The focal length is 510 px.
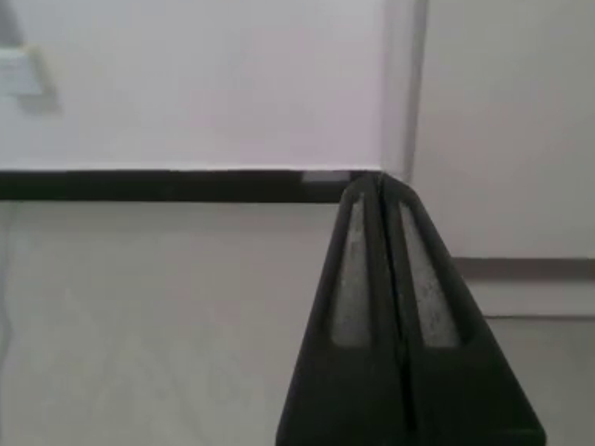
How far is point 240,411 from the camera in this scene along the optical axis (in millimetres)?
630

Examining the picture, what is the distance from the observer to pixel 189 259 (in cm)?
79.9

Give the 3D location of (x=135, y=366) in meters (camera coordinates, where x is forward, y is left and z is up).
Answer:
(0.684, 0.215, -0.191)

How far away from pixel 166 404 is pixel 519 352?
1.531ft

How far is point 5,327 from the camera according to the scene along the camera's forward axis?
29.09 inches

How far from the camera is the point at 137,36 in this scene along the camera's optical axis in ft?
2.309

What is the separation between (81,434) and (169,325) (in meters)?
0.168

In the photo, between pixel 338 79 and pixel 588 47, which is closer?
pixel 588 47

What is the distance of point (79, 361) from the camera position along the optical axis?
2.277 ft

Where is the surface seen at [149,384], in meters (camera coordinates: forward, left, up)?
(0.664, 0.191, -0.209)

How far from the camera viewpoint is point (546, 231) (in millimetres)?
571

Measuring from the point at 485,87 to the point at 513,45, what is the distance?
0.044m

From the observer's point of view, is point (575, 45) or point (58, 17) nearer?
point (575, 45)

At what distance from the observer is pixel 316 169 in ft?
2.709

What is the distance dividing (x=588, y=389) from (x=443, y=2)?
516mm

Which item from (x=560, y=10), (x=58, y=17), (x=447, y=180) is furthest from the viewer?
(x=58, y=17)

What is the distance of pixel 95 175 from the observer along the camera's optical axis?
85.5 cm

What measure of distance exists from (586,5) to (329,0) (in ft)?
1.121

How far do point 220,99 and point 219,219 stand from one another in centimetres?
20.2

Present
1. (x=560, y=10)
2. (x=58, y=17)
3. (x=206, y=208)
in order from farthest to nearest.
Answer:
(x=206, y=208) → (x=58, y=17) → (x=560, y=10)

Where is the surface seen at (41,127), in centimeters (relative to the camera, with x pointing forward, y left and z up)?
(81.4, 40.4, 15.0)

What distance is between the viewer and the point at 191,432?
2.024ft
